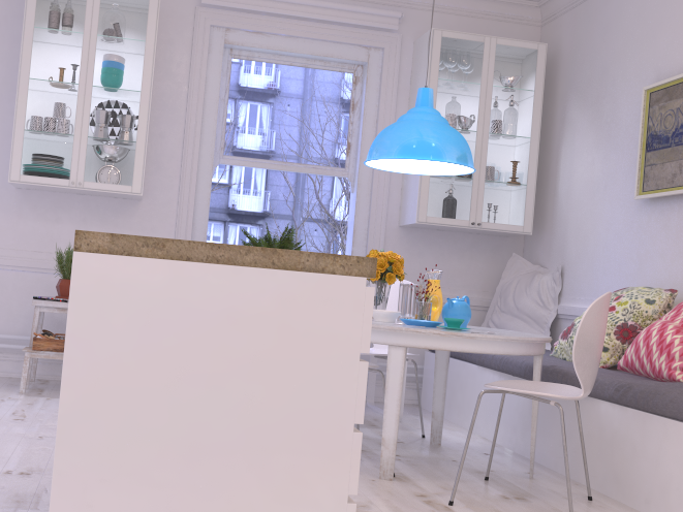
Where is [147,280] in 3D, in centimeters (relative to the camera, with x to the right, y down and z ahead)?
(-41, 5, 191)

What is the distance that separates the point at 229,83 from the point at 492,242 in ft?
7.16

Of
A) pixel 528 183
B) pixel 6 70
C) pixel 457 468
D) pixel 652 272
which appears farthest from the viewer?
pixel 528 183

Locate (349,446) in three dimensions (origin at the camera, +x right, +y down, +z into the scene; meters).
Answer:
(0.02, 0.42, 2.01)

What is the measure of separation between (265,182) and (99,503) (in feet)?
25.9

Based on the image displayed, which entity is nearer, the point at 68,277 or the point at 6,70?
the point at 68,277

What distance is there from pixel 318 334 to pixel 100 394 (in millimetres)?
481

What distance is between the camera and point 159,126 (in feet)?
20.1

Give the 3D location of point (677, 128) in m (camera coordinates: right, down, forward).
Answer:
(1.73, -0.66, 4.86)

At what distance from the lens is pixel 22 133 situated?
218 inches

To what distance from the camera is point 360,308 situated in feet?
6.62

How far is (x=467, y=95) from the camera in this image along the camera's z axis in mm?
6204

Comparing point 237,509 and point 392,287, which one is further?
point 392,287

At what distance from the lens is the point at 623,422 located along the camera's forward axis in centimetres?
382

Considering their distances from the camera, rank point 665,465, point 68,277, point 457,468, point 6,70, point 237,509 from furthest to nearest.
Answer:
point 6,70 → point 68,277 → point 457,468 → point 665,465 → point 237,509

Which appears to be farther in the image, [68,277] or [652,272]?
[68,277]

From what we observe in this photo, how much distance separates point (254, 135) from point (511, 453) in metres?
2.91

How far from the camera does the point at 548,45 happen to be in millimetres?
6623

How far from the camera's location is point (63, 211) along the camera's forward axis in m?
5.97

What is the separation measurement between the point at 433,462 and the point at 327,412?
2385 millimetres

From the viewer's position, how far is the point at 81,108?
5.62 meters

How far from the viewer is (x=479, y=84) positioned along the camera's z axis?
6.22 m

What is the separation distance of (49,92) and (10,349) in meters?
1.69
